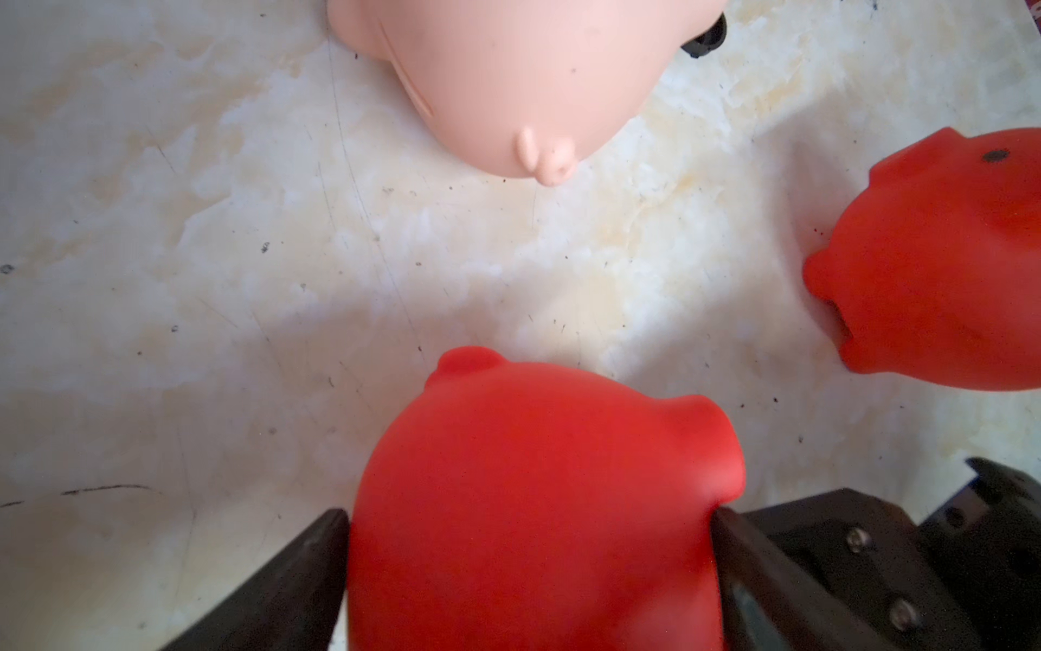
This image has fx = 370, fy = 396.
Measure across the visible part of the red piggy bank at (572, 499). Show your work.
Physical size ≈ 9.2 cm
Edges: (356, 499), (732, 499)
Size in the image = 732 − 356 = 376 px
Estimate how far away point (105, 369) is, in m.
0.13
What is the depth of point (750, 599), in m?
0.08
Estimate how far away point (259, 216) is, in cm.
14.5
